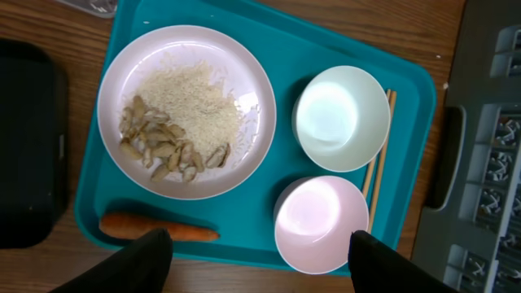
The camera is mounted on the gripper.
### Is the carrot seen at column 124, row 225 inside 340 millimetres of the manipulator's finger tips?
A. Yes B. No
A.

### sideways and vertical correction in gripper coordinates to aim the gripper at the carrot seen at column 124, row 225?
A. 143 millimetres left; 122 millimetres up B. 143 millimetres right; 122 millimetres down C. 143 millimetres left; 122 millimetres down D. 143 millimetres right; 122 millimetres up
C.

